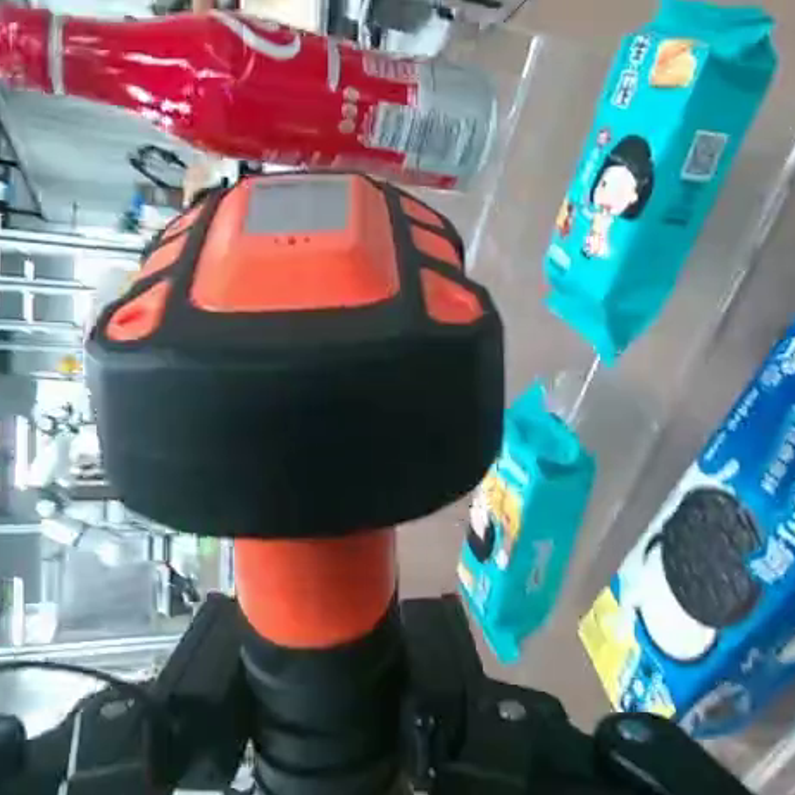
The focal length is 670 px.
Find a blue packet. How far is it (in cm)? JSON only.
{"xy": [688, 80], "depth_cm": 20.8}
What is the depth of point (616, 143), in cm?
23.8
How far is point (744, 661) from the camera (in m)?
0.24
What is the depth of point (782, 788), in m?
0.31
